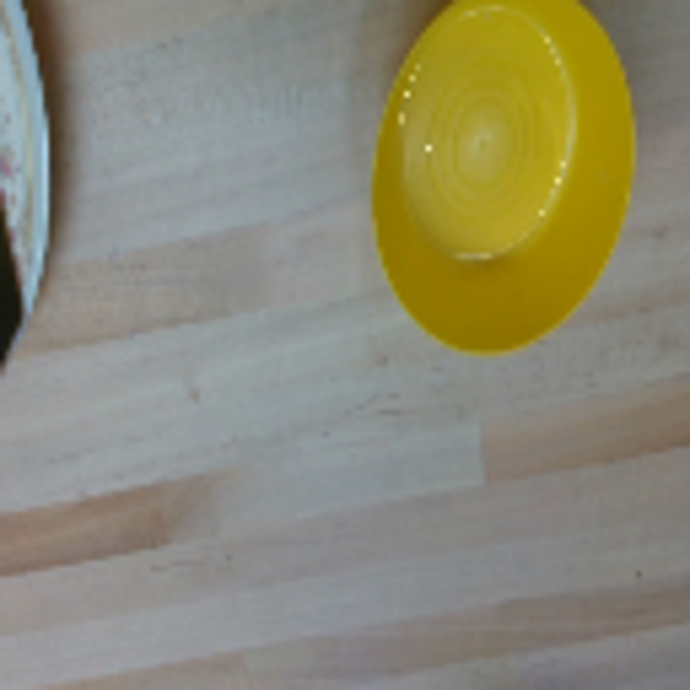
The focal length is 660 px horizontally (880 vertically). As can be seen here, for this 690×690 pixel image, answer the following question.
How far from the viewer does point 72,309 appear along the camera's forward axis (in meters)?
0.368

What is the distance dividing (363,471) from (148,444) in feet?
0.420

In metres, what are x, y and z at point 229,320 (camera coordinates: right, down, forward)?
(-0.065, -0.009, 0.370)

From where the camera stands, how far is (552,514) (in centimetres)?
40.8

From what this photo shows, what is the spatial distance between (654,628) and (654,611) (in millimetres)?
10

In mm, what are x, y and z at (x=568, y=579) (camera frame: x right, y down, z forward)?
(141, 112, 424)

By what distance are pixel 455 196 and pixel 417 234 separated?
2.5cm

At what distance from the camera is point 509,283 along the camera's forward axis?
1.139ft

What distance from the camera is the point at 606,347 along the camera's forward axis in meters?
0.374

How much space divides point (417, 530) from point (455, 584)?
40mm

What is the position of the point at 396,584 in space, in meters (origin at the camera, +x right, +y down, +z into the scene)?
(0.032, 0.115, 0.425)

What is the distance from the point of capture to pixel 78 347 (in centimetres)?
37.5

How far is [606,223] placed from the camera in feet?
1.063

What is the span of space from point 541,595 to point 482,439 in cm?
9.7

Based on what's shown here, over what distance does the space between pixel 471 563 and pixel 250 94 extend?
250 millimetres

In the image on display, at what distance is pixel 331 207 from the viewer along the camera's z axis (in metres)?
0.350

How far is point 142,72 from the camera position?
0.328 m

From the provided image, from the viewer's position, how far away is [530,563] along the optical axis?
420 millimetres
